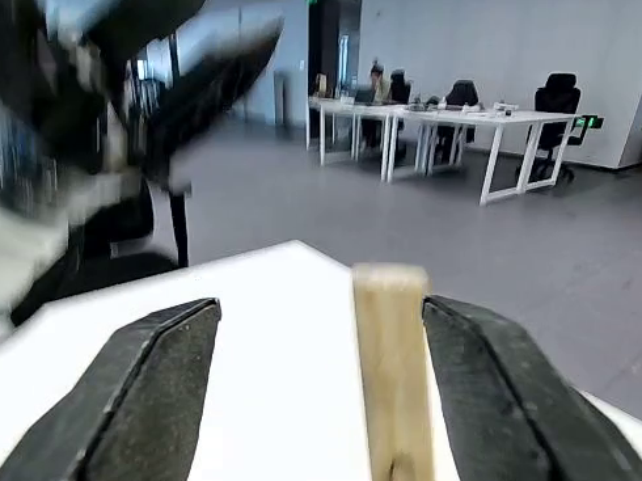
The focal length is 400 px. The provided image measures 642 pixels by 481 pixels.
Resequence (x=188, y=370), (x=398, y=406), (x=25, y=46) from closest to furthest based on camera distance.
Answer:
1. (x=188, y=370)
2. (x=398, y=406)
3. (x=25, y=46)

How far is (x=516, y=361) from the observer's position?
6.1 centimetres

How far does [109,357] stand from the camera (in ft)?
0.213

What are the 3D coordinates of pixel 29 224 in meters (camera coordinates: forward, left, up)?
(0.200, 0.144, 0.007)

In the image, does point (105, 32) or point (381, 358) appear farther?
point (105, 32)

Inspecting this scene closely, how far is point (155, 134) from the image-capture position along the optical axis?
0.203 m

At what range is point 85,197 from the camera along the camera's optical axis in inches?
8.07

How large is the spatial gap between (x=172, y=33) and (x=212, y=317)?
17.9 centimetres

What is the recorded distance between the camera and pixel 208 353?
9.3 cm

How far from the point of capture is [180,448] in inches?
2.83

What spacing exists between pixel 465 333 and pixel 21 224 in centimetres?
21.6

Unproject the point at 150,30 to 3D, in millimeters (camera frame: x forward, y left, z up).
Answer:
(208, 84, 102)

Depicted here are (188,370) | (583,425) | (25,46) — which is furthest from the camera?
(25,46)

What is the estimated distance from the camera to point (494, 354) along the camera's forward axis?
2.46 inches

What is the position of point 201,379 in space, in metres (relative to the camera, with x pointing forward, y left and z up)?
(0.086, 0.027, -0.031)

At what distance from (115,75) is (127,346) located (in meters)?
0.190

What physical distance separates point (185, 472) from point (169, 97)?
0.173 m

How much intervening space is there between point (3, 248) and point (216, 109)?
4.98 inches

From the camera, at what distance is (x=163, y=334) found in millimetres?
71

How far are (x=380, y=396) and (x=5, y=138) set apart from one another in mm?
192

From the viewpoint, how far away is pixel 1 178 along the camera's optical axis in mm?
187

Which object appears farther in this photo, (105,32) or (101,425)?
(105,32)

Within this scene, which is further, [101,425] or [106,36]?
[106,36]
